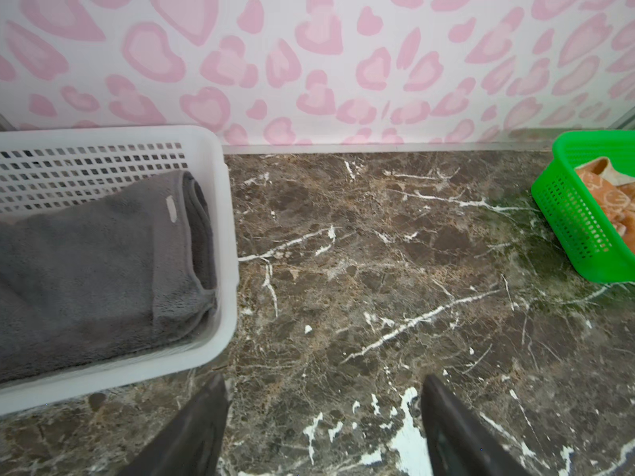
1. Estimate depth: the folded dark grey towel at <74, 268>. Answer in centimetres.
I'd say 31.5 cm.
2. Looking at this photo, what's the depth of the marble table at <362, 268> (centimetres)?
Close to 39.9 cm.
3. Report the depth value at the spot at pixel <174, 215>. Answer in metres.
The depth is 0.310 m.
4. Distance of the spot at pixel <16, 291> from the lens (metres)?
That's 0.293 m.
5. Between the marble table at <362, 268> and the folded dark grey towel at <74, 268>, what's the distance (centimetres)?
Best guess: 36.1 cm.
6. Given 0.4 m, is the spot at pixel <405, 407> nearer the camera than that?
Yes
